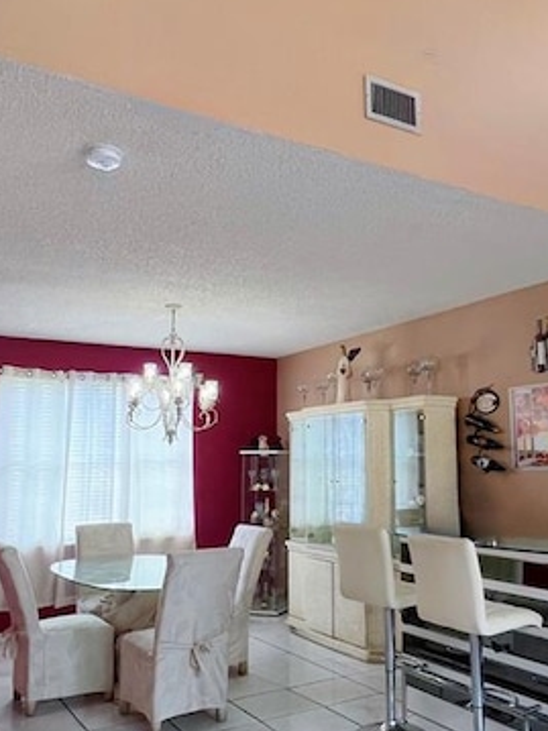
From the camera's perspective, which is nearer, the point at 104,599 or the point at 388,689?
the point at 388,689

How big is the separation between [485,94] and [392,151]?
711 mm

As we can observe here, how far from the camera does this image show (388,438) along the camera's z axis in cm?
519

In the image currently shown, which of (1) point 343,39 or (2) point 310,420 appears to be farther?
(2) point 310,420

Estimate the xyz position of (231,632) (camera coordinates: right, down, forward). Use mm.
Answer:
(-251, 1775, 4664)

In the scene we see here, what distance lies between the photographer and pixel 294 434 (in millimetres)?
6548

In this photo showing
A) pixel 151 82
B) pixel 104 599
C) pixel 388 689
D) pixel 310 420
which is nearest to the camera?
pixel 151 82

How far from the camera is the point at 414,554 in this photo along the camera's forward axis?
10.9 ft

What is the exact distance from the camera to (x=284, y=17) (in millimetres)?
2559

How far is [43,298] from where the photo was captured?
4923 mm

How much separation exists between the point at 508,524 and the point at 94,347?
159 inches

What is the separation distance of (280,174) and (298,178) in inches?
3.3

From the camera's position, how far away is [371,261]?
397cm

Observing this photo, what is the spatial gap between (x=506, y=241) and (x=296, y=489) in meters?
3.59

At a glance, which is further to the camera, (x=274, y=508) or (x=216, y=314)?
(x=274, y=508)

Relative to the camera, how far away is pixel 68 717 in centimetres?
426

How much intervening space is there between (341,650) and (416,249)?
3.34 m

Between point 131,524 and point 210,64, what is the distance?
473 centimetres

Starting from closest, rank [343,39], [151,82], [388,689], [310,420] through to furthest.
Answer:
[151,82] → [343,39] → [388,689] → [310,420]

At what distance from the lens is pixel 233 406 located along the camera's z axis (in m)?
7.25

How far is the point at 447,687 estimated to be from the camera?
3943 millimetres

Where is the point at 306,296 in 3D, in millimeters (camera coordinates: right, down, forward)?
(257, -483, 4782)

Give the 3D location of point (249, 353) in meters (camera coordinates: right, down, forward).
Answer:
(-0.20, -0.13, 7.21)
